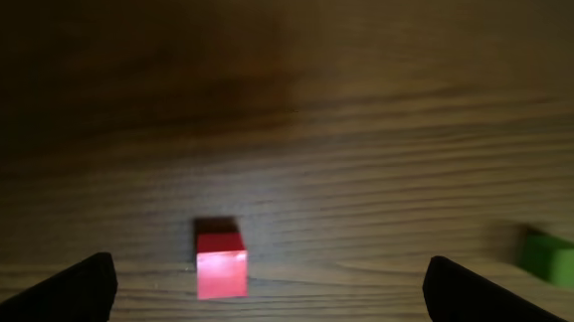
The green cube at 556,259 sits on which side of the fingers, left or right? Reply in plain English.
Relative to my fingers, the green cube at 556,259 is on my right.
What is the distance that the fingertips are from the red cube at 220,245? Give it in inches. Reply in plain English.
The separation between the fingertips and the red cube at 220,245 measures 3.3 in.
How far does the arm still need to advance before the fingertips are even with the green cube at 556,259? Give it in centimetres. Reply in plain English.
In the pointing direction, the distance still to close between the jaws and the green cube at 556,259 is 9.9 cm.
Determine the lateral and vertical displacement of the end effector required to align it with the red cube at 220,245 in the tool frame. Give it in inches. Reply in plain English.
The in-plane displacement from the gripper axis to the red cube at 220,245 amounts to 1.1 in left and 1.9 in down.
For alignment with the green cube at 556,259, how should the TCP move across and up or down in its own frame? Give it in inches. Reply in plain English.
The alignment correction needed for the green cube at 556,259 in the gripper's own frame is 7.3 in right and 3.2 in down.
